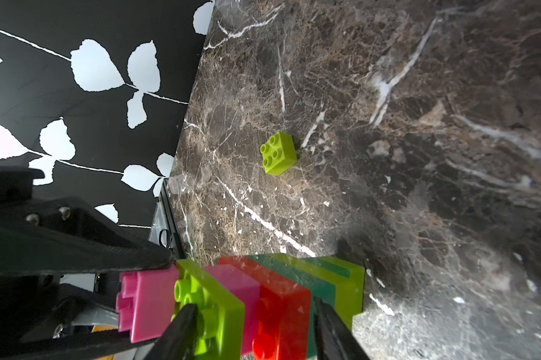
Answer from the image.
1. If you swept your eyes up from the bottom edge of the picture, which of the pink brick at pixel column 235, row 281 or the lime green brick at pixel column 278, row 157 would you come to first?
the pink brick
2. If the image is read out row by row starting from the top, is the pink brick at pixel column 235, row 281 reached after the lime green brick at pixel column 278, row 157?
yes
